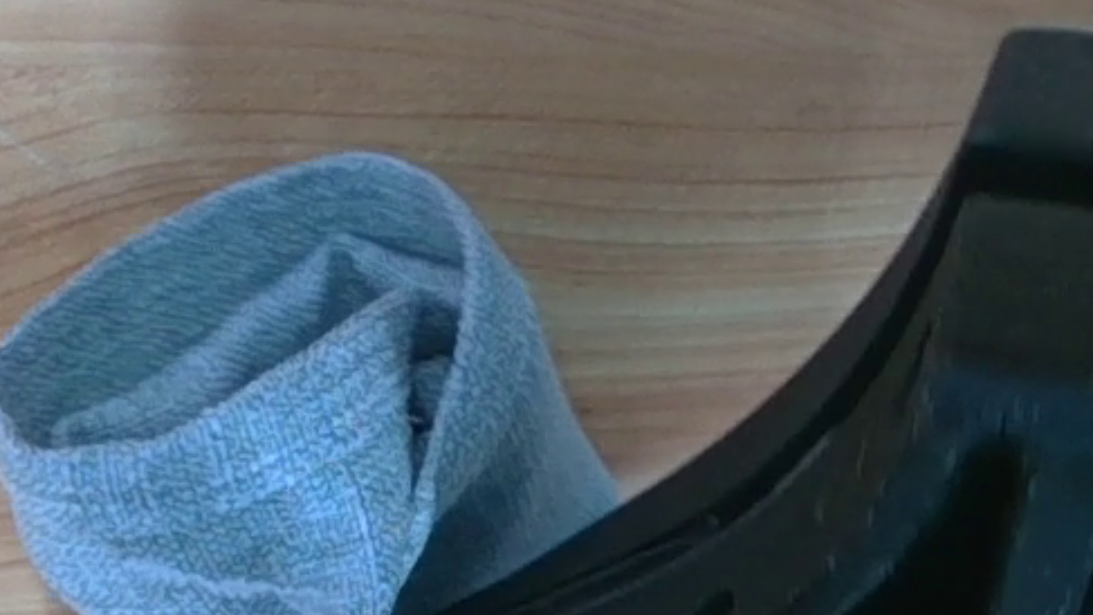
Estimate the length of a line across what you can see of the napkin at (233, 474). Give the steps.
Real span ≈ 6.1 cm
Edge pixels: (63, 602), (512, 266)
Span in pixels = sqrt((512 - 63)^2 + (602 - 266)^2) = 561 px
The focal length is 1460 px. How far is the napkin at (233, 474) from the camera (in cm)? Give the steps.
Distance from the camera = focal length * real span / span in pixels = 1460 * 6.1 / 561 = 15.9 cm
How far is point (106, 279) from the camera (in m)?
0.159
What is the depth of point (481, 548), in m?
0.160
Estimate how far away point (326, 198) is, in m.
0.163
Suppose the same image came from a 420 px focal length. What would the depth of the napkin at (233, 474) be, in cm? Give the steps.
Distance from the camera = focal length * real span / span in pixels = 420 * 6.1 / 561 = 4.6 cm
